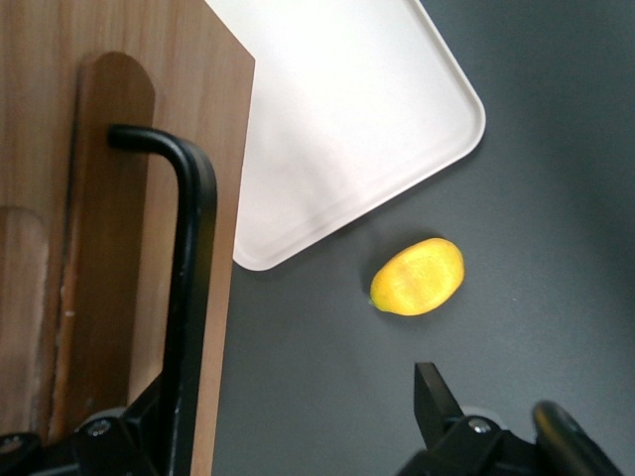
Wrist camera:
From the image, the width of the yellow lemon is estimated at 0.054 meters.
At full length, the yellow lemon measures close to 0.083 meters.
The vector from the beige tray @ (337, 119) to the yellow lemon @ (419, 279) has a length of 0.165 meters.
